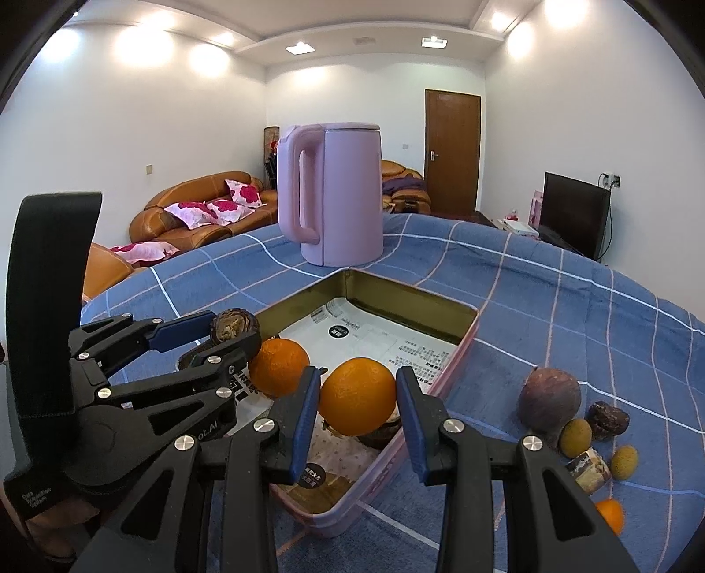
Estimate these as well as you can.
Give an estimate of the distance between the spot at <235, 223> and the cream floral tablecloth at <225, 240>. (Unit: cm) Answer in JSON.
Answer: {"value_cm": null}
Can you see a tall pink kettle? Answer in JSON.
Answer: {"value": true}
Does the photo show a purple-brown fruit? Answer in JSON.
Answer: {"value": true}
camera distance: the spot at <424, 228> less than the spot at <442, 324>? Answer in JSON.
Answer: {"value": false}
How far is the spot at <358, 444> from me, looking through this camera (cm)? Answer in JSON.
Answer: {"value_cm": 15.9}
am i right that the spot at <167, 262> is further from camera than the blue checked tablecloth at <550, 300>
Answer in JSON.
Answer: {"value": true}
